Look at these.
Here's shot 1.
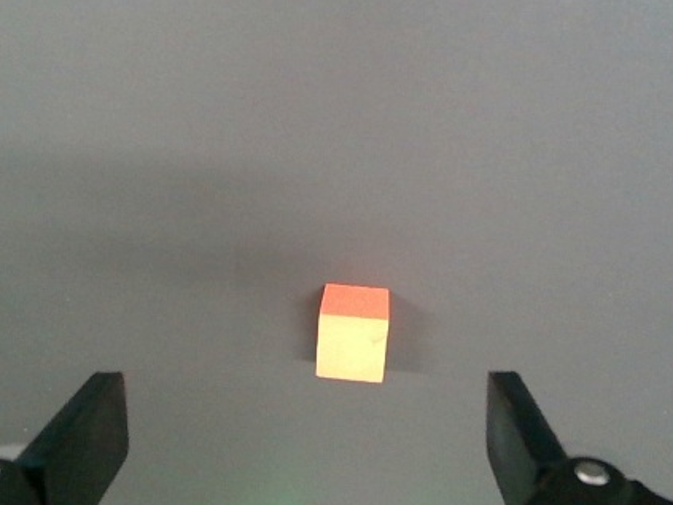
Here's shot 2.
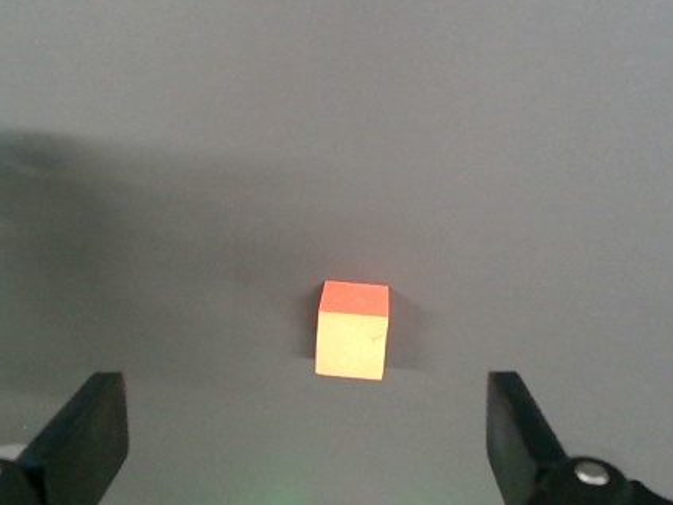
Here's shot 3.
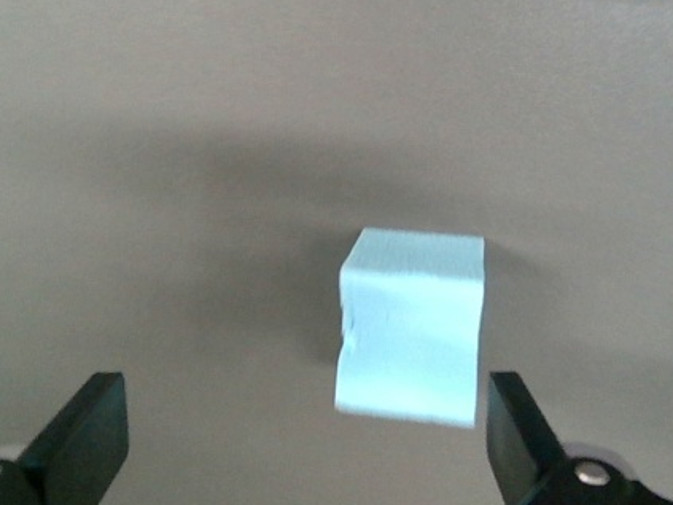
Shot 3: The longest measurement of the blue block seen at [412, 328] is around 3.3 inches.
